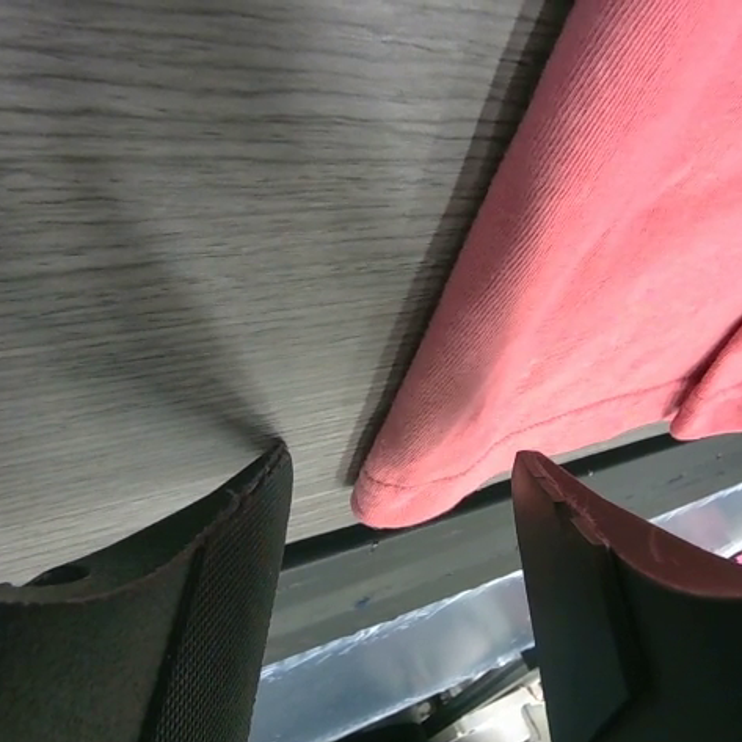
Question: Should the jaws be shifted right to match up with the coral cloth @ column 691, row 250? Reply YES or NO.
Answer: YES

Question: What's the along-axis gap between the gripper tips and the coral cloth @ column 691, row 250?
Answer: 3.6 centimeters

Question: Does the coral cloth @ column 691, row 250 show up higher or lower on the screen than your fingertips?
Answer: higher

